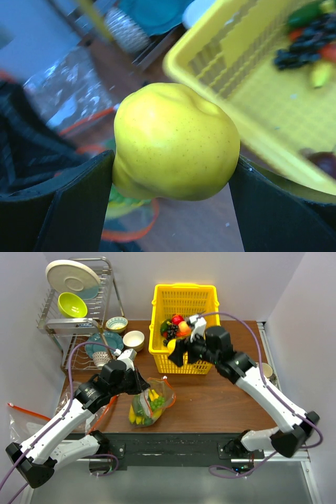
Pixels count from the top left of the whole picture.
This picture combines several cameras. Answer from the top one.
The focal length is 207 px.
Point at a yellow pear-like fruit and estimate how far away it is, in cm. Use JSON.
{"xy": [176, 140], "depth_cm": 10.1}
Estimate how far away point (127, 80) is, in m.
0.557
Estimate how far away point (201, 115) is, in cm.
11.0
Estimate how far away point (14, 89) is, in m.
0.199
